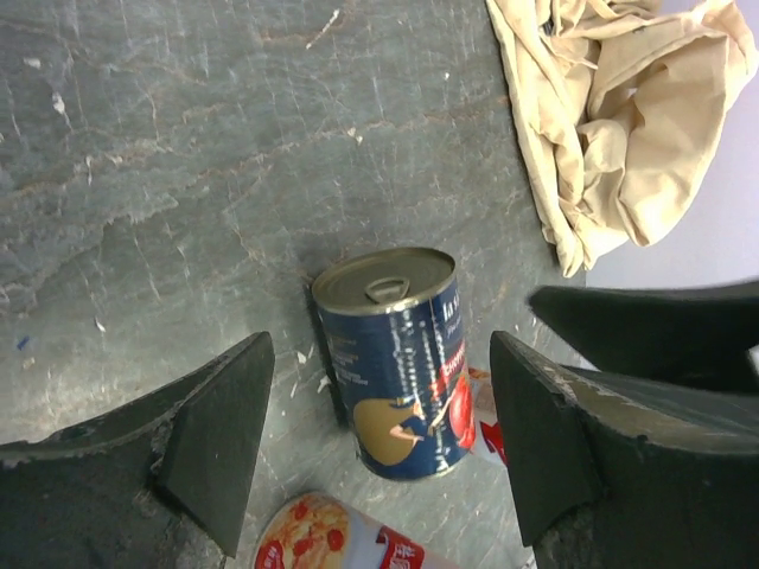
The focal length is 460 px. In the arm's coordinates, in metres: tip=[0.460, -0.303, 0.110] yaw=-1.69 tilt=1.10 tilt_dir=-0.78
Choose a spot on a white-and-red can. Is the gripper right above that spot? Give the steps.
White-and-red can: pixel (317, 532)
Where the gripper would land: (218, 314)
Error right in the image ~ 0.034 m
Error up in the image ~ -0.114 m
Image right, in the arm's axes = (cos(yaw), sin(yaw)) = (cos(-1.69), sin(-1.69)) = (-0.119, -0.993)
Image up, in the arm's axes = (-sin(yaw), cos(yaw)) = (0.993, -0.119)
Move = error right * image right + error up * image up = 0.034 * (-0.119, -0.993) + (-0.114) * (0.993, -0.119) = (-0.117, -0.020) m
Goal = tip + move = (0.460, -0.303) + (-0.117, -0.020) = (0.343, -0.323) m
Distance to move = sqrt((-0.117)**2 + (-0.020)**2) = 0.119 m
Lined up (within 0.02 m)? 0.119 >= 0.02, so no
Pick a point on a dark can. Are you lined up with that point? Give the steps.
Dark can: pixel (388, 302)
Where the gripper would land: (218, 314)
Error right in the image ~ 0.050 m
Error up in the image ~ 0.004 m
Image right, in the arm's axes = (cos(yaw), sin(yaw)) = (cos(-1.69), sin(-1.69)) = (-0.119, -0.993)
Image up, in the arm's axes = (-sin(yaw), cos(yaw)) = (0.993, -0.119)
Move = error right * image right + error up * image up = 0.050 * (-0.119, -0.993) + 0.004 * (0.993, -0.119) = (-0.002, -0.050) m
Goal = tip + move = (0.460, -0.303) + (-0.002, -0.050) = (0.458, -0.353) m
Distance to move = sqrt((-0.002)**2 + (-0.050)**2) = 0.050 m
Lined up (within 0.02 m)? 0.050 >= 0.02, so no
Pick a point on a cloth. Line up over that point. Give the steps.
Cloth: pixel (623, 91)
Where the gripper would land: (218, 314)
Error right in the image ~ 0.402 m
Error up in the image ~ 0.177 m
Image right, in the arm's axes = (cos(yaw), sin(yaw)) = (cos(-1.69), sin(-1.69)) = (-0.119, -0.993)
Image up, in the arm's axes = (-sin(yaw), cos(yaw)) = (0.993, -0.119)
Move = error right * image right + error up * image up = 0.402 * (-0.119, -0.993) + 0.177 * (0.993, -0.119) = (0.128, -0.420) m
Goal = tip + move = (0.460, -0.303) + (0.128, -0.420) = (0.588, -0.723) m
Distance to move = sqrt(0.128**2 + (-0.420)**2) = 0.439 m
Lined up before moving (within 0.02 m)? 0.439 >= 0.02, so no
